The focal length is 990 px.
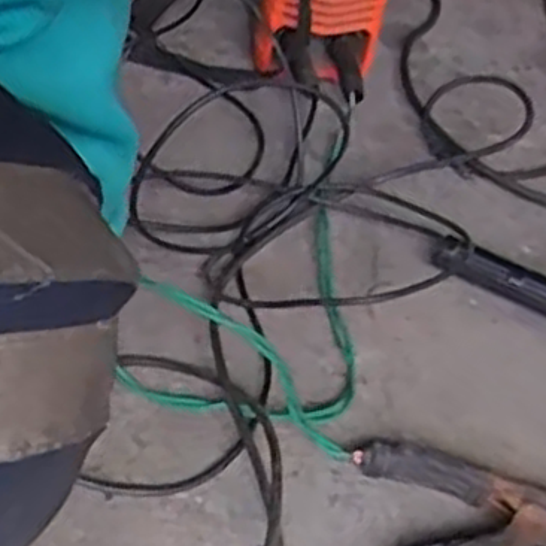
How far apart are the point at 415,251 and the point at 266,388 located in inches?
7.24

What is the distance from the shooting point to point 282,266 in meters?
0.74

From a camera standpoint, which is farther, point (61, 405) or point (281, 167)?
point (281, 167)

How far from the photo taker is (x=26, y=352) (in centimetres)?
18.6

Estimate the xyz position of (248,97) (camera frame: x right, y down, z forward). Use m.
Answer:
(-0.022, -0.153, 0.863)

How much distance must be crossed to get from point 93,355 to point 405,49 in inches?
31.20

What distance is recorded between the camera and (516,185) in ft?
2.72

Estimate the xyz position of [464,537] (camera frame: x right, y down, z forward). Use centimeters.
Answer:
(10.5, 14.6, 57.7)

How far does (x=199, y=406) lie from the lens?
0.63m

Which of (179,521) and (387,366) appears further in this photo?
(387,366)

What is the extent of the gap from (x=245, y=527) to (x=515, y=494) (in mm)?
159

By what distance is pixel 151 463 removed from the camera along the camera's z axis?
0.60 m

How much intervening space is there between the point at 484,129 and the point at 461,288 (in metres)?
0.22

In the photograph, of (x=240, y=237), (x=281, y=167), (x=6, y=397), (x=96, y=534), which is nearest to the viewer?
(x=6, y=397)

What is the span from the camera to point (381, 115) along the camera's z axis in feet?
2.85

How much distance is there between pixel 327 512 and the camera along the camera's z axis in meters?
0.60

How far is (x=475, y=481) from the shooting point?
611 millimetres

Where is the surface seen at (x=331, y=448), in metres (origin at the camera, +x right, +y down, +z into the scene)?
(0.035, 0.107, 0.624)

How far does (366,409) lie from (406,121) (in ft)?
0.98

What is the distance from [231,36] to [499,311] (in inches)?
14.19

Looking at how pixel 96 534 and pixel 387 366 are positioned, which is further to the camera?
pixel 387 366

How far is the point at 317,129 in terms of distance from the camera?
0.84m

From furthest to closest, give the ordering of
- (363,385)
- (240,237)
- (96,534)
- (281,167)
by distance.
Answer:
(281,167) → (240,237) → (363,385) → (96,534)
